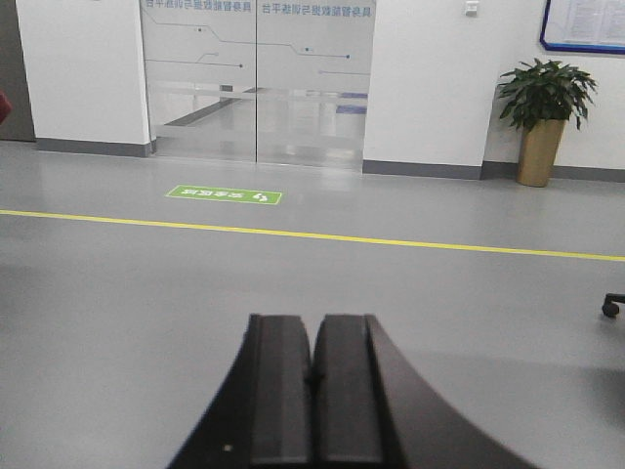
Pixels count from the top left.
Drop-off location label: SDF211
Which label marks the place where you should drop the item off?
The drop-off location label is SDF211.
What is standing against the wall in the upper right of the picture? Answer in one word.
Plant
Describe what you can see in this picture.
Beyond my dark gripper fingers is a wide grey floor with a yellow line and a green floor sign, leading to white walls, glass panels and a potted plant.
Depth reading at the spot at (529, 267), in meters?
2.42 m
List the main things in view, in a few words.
Gripper, floor, yellow line, green floor sign, glass panels, potted plant, caster wheel
